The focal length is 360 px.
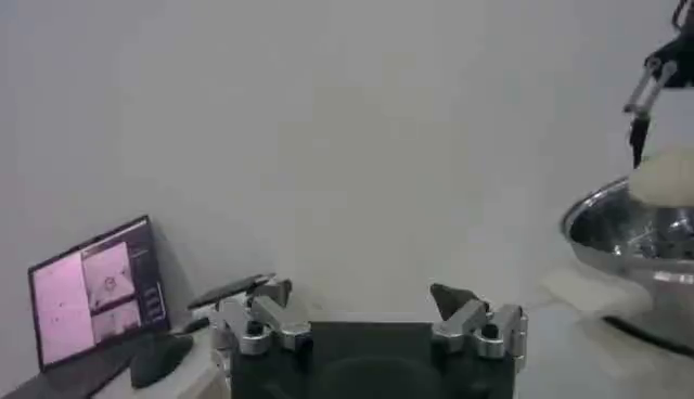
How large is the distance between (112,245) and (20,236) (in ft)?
0.979

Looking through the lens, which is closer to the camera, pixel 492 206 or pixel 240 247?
pixel 492 206

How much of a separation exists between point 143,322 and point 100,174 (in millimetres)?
352

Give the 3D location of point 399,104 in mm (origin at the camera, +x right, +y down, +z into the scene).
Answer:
(100, -173, 648)

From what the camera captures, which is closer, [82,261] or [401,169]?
[401,169]

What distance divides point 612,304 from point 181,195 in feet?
2.509

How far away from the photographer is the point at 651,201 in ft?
1.171

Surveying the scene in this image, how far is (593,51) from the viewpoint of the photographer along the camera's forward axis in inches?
21.74

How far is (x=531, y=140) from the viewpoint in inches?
23.71

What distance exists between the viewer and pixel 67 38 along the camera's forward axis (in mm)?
780

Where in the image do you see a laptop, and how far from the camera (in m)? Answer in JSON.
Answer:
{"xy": [94, 291], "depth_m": 0.811}

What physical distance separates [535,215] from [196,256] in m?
0.691

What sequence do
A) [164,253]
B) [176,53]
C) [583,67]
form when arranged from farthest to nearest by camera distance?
[164,253] > [176,53] > [583,67]

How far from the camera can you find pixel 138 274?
2.560ft

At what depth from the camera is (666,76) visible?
1.095 ft

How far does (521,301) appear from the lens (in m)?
0.651

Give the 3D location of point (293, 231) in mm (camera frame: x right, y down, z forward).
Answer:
(-106, 65, 738)

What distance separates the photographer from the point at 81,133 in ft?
2.657
